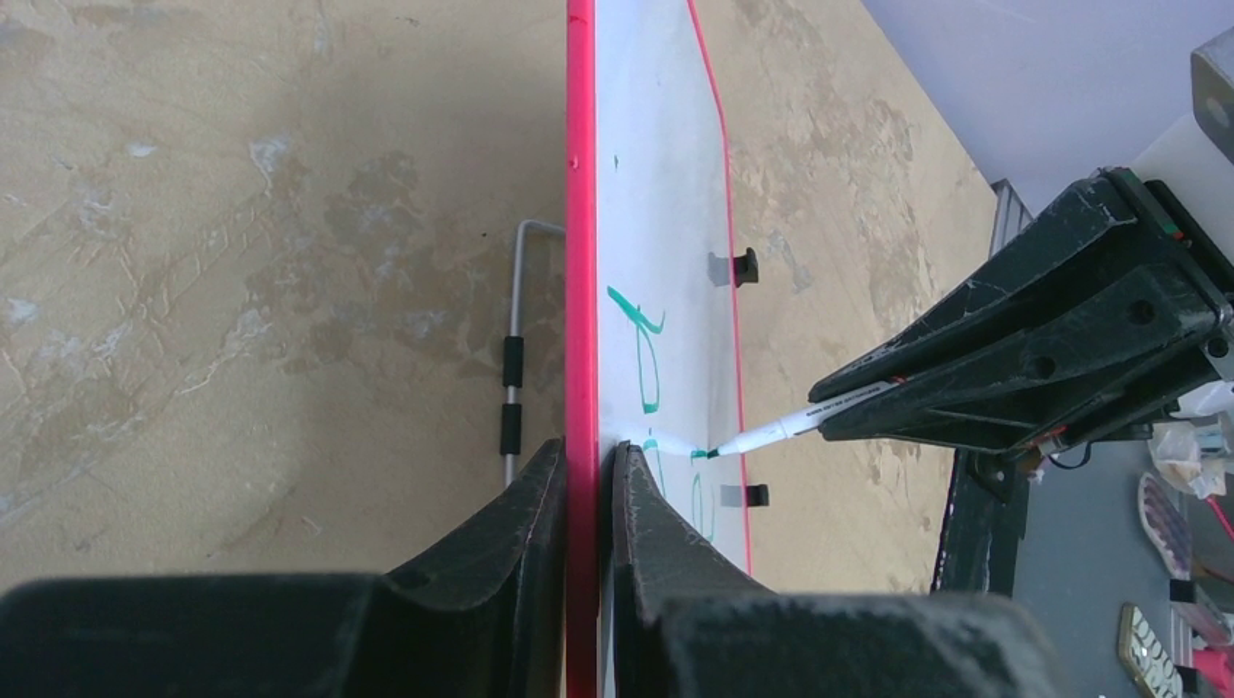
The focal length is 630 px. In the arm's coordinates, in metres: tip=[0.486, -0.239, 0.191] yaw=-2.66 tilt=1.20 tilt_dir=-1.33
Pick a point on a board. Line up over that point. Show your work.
Board: at (654, 362)
Going straight down, the gripper lands at: (405, 494)
Offset right in the picture ≈ 0.031 m
Offset up in the picture ≈ 0.033 m
Picture right, in the arm's axes = (cos(yaw), sin(yaw)) = (cos(-2.66), sin(-2.66)) = (-0.886, -0.463)
Picture up, in the arm's axes = (-sin(yaw), cos(yaw)) = (0.463, -0.886)
Move = offset right × picture right + offset up × picture up = 0.031 × (-0.886, -0.463) + 0.033 × (0.463, -0.886) = (-0.012, -0.044) m
New position = tip + move = (0.486, -0.239) + (-0.012, -0.044) = (0.474, -0.283) m
Length of the move = √((-0.012)² + (-0.044)²) = 0.046 m
Lined up before moving (within 0.02 m)? 0.046 ≥ 0.02, so no
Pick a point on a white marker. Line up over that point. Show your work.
White marker: at (803, 420)
Going straight down, the gripper lands at: (405, 494)
Offset right in the picture ≈ 0.122 m
Offset up in the picture ≈ 0.028 m
Picture right, in the arm's axes = (cos(yaw), sin(yaw)) = (cos(-2.66), sin(-2.66)) = (-0.886, -0.463)
Picture up, in the arm's axes = (-sin(yaw), cos(yaw)) = (0.463, -0.886)
Move = offset right × picture right + offset up × picture up = 0.122 × (-0.886, -0.463) + 0.028 × (0.463, -0.886) = (-0.095, -0.081) m
New position = tip + move = (0.486, -0.239) + (-0.095, -0.081) = (0.391, -0.320) m
Length of the move = √((-0.095)² + (-0.081)²) = 0.125 m
Lined up before moving (within 0.02 m)? 0.125 ≥ 0.02, so no
